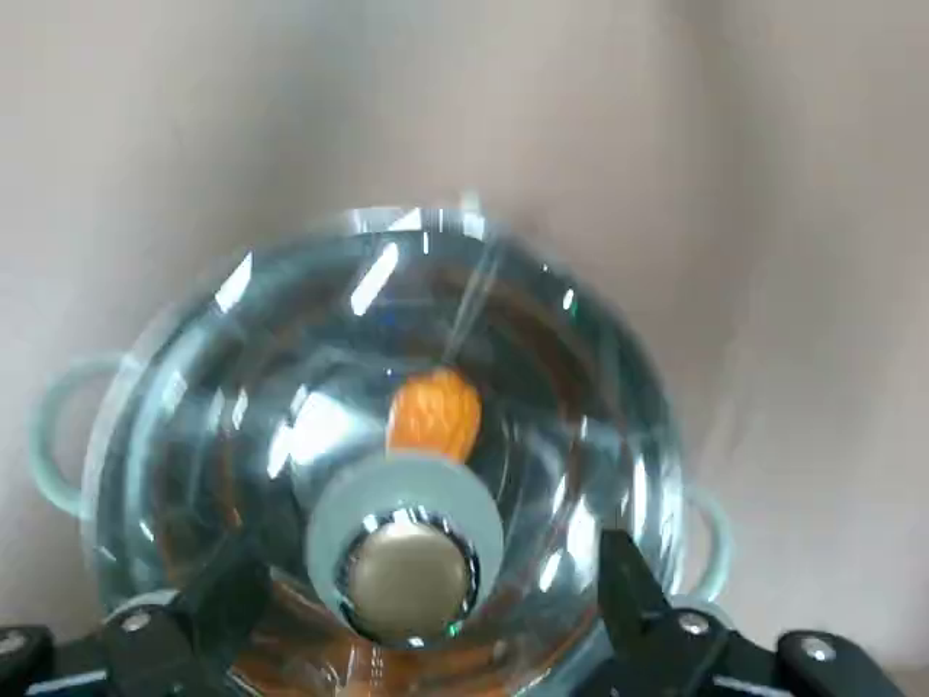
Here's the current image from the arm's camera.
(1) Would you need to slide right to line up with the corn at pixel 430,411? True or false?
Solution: false
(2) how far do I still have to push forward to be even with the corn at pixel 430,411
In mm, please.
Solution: ~120mm
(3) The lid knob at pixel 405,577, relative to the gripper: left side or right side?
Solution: left
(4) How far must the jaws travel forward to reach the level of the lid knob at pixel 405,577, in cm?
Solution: ~1.2cm
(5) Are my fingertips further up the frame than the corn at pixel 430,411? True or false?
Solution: false
